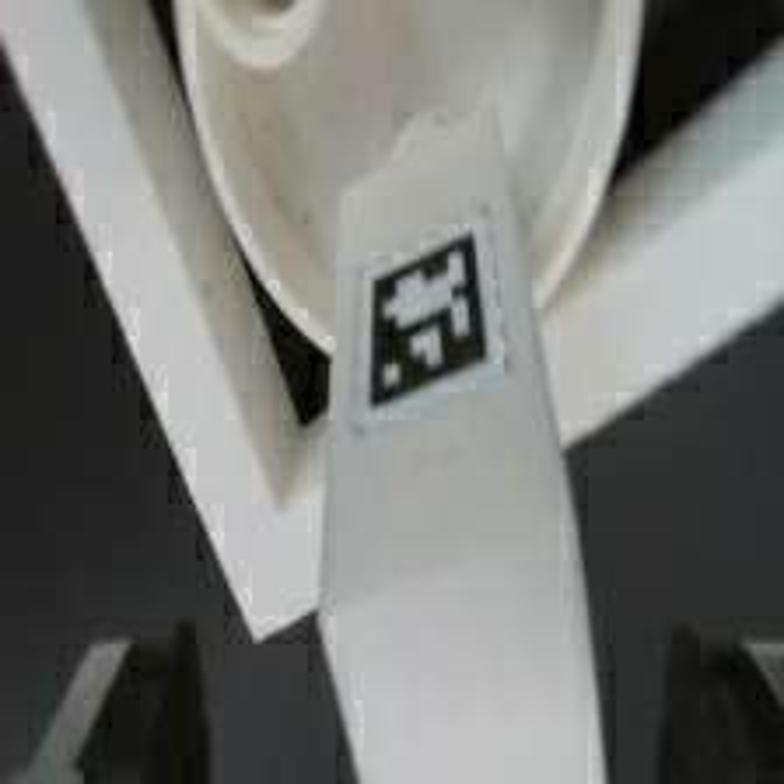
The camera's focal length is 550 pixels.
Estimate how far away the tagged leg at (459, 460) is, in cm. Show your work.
Actual span ≈ 3.6 cm
Edges: (330, 475), (563, 448)
Apparent span = √((563 - 330)² + (475 - 448)²) = 235 px
Depth = focal length · actual span / apparent span = 550 · 3.6 / 235 = 8.4 cm
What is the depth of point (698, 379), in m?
0.167
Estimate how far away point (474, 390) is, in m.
0.087
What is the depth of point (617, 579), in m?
0.185
